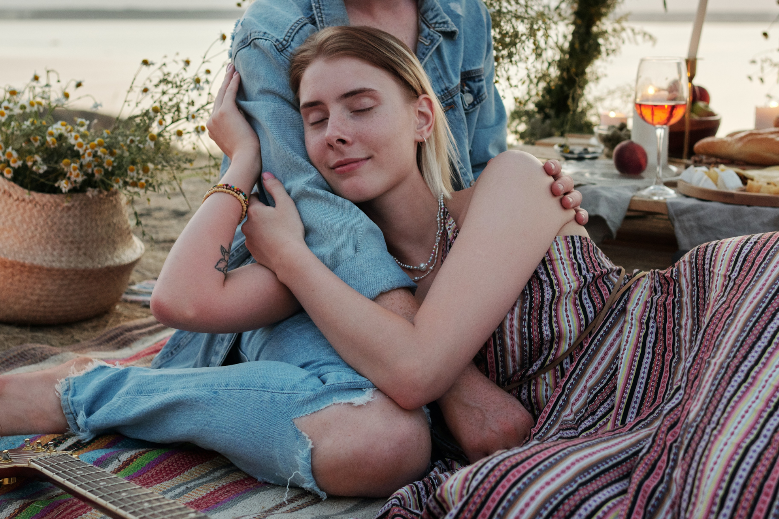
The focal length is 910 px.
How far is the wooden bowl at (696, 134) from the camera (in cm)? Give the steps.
Opposite edges: (668, 151), (720, 116)
Real size: about 22.9 cm
Size in pixels = sqrt((720 - 668)^2 + (151 - 116)^2) = 63 px
Distance = focal length * real size / size in pixels = 910 * 22.9 / 63 = 330.8 cm
